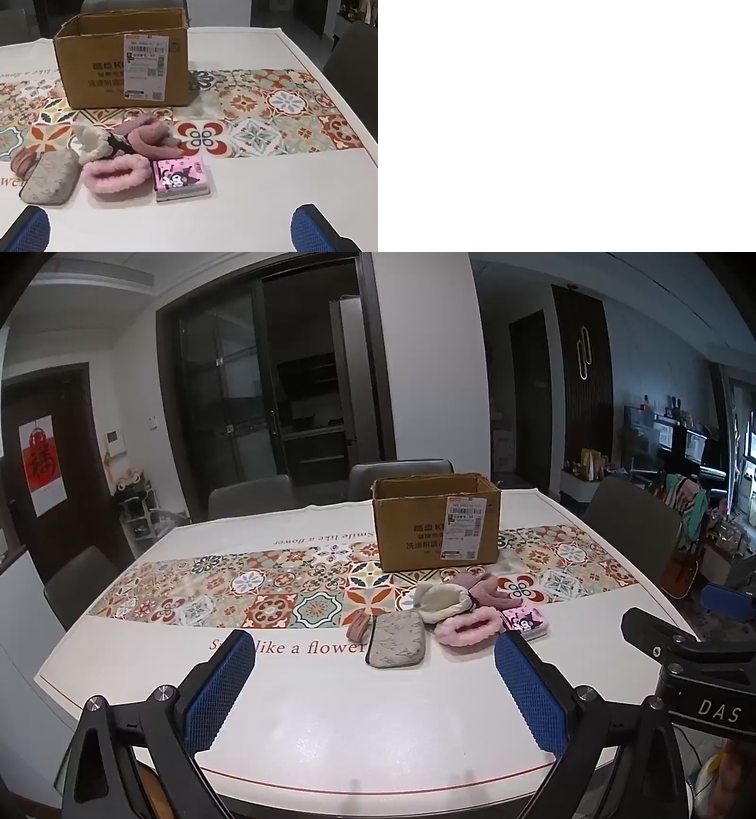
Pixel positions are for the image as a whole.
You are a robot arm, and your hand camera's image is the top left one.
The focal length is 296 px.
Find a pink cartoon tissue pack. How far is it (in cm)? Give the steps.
Pixel: (182, 179)
Endpoints: (153, 182), (206, 174)
Size in pixels = sqrt((206 - 153)^2 + (182 - 174)^2) = 54 px
Real size: about 6.9 cm
Distance from the camera = focal length * real size / size in pixels = 296 * 6.9 / 54 = 37.8 cm
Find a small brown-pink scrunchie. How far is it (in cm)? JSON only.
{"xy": [24, 162], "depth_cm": 41.6}
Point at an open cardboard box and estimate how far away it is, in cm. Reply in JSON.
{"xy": [125, 64], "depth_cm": 49.3}
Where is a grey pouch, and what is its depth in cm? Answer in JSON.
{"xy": [50, 176], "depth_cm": 39.4}
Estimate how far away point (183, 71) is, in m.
0.501
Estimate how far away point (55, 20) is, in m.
3.313
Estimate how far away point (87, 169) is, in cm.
36.1
